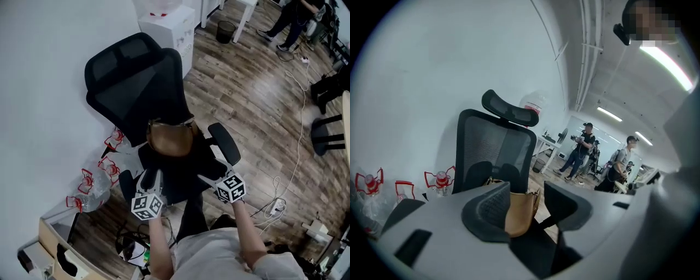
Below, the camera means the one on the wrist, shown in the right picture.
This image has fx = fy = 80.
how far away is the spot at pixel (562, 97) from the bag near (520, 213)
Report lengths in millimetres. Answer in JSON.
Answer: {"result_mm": 2800}
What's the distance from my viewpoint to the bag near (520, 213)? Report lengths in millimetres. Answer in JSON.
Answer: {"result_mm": 320}
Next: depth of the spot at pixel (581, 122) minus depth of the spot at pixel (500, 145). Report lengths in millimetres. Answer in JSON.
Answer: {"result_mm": 3412}
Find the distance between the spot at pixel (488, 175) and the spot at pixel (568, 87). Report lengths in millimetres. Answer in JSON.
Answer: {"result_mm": 3171}
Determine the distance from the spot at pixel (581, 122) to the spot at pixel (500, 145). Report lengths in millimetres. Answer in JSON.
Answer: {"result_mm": 4726}
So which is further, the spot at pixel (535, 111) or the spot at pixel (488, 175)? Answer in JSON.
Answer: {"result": "spot at pixel (535, 111)"}
